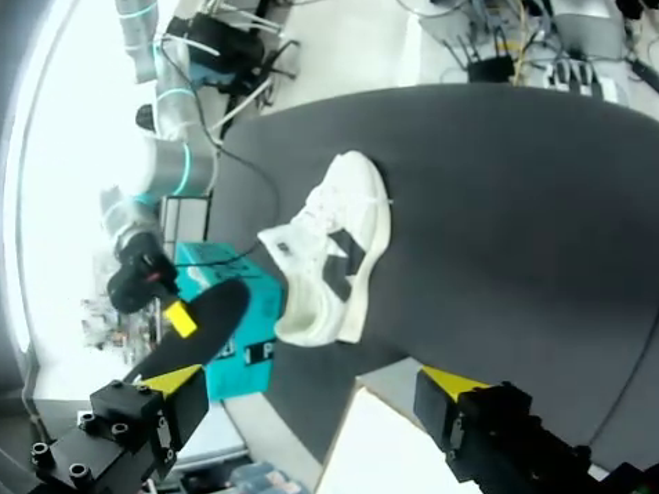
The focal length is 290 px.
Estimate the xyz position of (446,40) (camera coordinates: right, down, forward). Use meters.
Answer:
(0.454, -0.784, 0.836)

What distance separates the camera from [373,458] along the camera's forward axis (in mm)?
265

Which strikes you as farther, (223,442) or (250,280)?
(223,442)

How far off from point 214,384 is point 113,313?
316.6cm

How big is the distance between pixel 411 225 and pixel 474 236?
9.2 centimetres

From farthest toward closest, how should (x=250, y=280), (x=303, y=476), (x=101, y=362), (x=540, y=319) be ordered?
(x=101, y=362)
(x=303, y=476)
(x=250, y=280)
(x=540, y=319)

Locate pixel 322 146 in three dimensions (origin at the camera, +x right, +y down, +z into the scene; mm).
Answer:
(-11, -189, 528)

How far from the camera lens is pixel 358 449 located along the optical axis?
0.286 meters

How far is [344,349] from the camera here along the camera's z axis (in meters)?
0.457

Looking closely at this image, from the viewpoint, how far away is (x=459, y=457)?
0.066 metres

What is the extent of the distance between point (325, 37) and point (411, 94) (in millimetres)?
1938

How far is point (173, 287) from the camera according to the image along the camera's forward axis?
0.357 metres

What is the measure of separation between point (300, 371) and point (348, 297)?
9.80 inches

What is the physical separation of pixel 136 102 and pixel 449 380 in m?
3.448

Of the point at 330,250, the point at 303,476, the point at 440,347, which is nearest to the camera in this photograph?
the point at 440,347

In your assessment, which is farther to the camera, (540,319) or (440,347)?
(440,347)

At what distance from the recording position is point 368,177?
0.384 metres

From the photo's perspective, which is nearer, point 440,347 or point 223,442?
point 440,347

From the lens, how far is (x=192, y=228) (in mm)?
3086

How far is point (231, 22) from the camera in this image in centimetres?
248.8

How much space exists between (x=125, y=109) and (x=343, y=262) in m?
3.235

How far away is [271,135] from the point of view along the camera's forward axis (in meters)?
0.695

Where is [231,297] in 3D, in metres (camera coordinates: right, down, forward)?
(-0.120, 0.062, 0.341)
